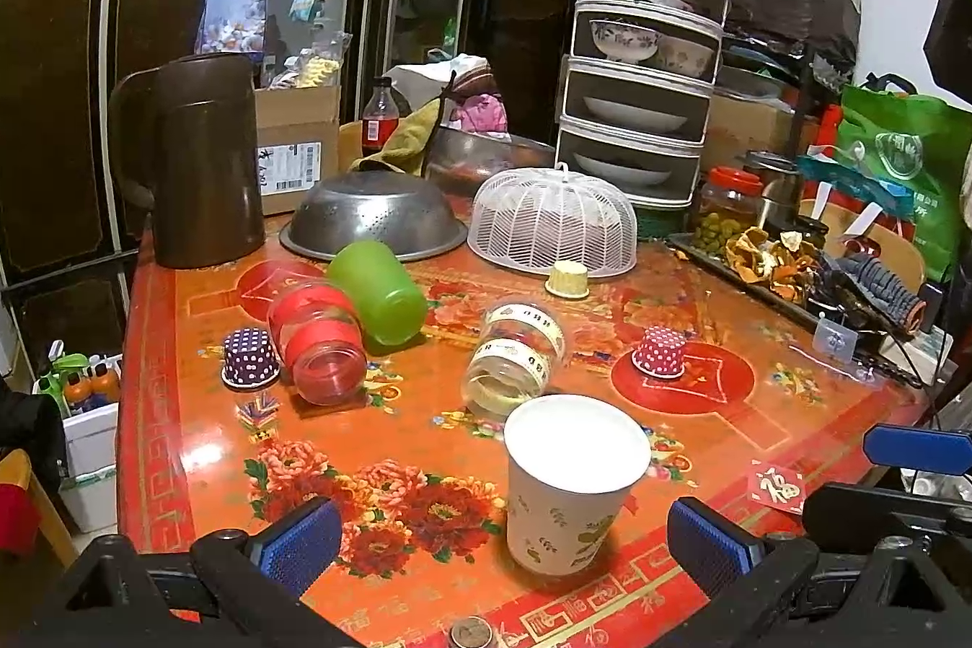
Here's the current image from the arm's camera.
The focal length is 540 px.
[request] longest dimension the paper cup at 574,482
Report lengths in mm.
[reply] It's about 92 millimetres long.
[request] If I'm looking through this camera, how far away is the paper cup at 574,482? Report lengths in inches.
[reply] Looks like 8.8 inches.
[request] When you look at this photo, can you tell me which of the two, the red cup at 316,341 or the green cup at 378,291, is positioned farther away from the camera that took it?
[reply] That would be the green cup.
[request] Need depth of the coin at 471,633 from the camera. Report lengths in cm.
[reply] I'd estimate 23.5 centimetres.
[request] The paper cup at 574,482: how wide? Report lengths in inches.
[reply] Somewhere near 2.3 inches.
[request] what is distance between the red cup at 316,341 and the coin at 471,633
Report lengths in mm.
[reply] My estimate is 208 millimetres.
